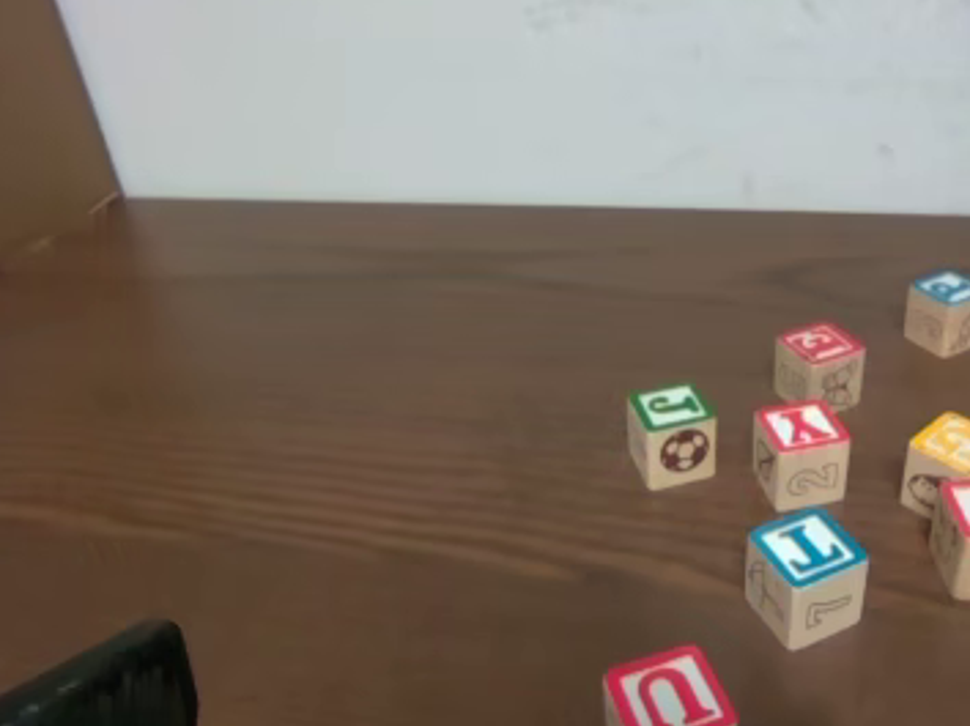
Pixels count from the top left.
can u tell if the block at (667,702) is left or right of gripper
Tell me briefly.
right
Before grasping, in my camera's picture, do I need to go up or down to point straight at the block at (667,702)? Tell me briefly.
Head down to aim at the block at (667,702).
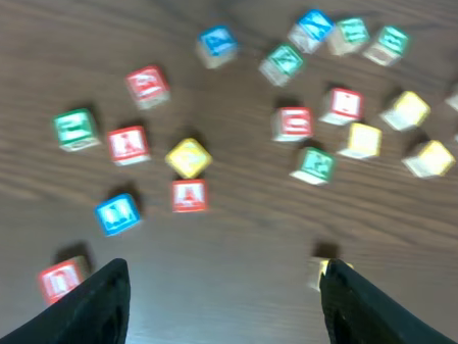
can u tell if the green block at (392,38) is left or right of gripper
Tell me briefly.
right
Before grasping, in my camera's picture, do I need to go up or down to point straight at the green block at (392,38)? Tell me briefly.
Head up to aim at the green block at (392,38).
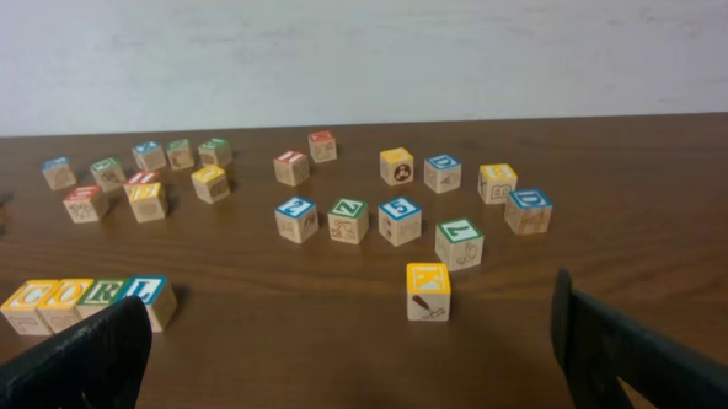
can u tell if the yellow block at (428,274) is left or right of gripper
Tell me briefly.
right
